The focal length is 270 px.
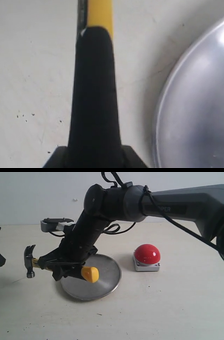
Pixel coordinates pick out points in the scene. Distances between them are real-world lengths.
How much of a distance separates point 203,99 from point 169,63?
3.8 centimetres

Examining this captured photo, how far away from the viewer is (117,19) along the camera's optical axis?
24.4cm

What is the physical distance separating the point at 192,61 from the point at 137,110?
0.06 metres

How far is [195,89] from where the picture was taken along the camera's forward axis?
213 mm

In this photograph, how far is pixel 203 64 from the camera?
211mm

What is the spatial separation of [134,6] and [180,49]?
0.189ft

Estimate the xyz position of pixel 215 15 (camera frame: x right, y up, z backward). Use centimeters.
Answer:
(7.7, 5.1, -21.1)

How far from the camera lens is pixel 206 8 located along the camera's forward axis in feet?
0.71

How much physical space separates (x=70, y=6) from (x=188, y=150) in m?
0.17

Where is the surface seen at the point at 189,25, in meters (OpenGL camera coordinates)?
(0.061, 0.046, -0.220)

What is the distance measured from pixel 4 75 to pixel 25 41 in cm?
4.4

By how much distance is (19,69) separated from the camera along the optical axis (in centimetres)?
27.5

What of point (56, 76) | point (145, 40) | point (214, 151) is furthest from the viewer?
point (56, 76)

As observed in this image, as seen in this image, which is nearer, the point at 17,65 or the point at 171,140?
the point at 171,140

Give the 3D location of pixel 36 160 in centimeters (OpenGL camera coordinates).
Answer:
(-7.5, -7.6, -26.1)

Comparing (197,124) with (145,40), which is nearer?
(197,124)

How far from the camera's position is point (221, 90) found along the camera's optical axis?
0.684ft

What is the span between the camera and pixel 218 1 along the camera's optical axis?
0.704ft

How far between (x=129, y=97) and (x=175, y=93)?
3.9 cm

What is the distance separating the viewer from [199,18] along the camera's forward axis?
0.22 metres

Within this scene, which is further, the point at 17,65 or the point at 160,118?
the point at 17,65

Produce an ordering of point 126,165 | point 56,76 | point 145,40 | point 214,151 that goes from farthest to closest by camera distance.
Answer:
1. point 56,76
2. point 145,40
3. point 214,151
4. point 126,165

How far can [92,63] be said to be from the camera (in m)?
0.10
